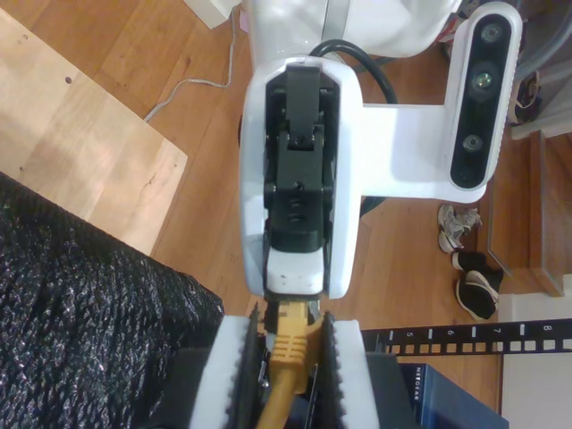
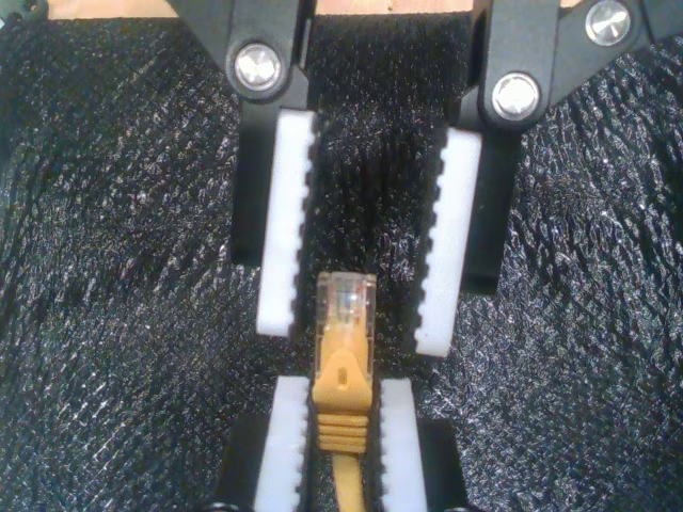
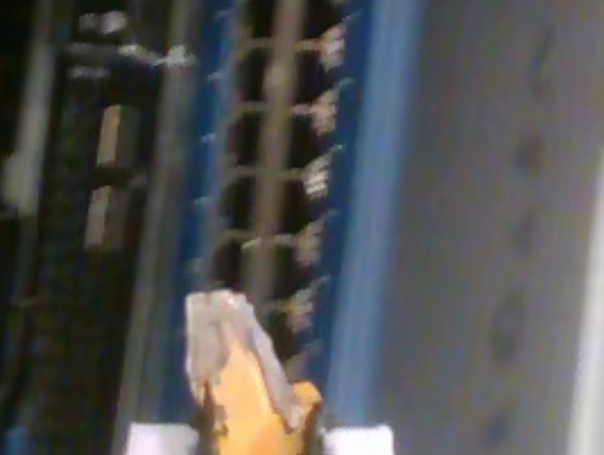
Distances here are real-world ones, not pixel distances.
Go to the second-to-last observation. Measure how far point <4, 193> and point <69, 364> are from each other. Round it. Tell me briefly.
Approximately 12 cm.
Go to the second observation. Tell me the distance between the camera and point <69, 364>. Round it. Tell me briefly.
I'd estimate 42 cm.
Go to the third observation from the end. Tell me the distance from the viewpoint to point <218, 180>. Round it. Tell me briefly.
Its depth is about 187 cm.
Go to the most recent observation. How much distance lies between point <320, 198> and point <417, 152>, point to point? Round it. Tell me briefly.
About 3 cm.
